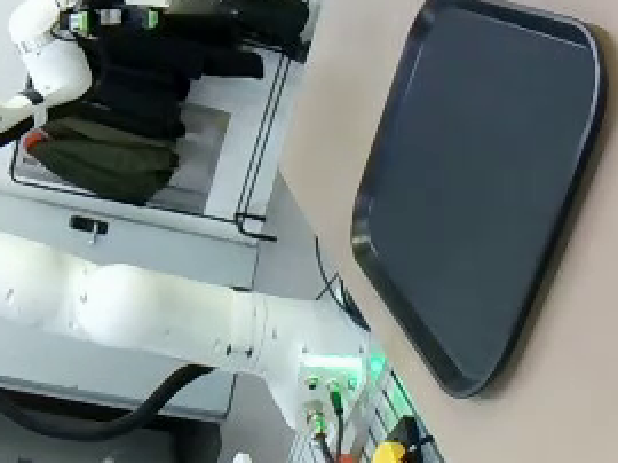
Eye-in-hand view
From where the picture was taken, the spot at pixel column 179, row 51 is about 13.2 ft away.
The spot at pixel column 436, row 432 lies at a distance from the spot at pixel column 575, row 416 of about 0.6 ft.
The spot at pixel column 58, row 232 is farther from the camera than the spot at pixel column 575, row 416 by 13.2 ft.
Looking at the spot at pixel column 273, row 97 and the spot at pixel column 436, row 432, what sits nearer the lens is the spot at pixel column 436, row 432.
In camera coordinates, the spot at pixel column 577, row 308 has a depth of 1.5 ft.
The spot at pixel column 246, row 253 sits 15.5 ft from the camera.
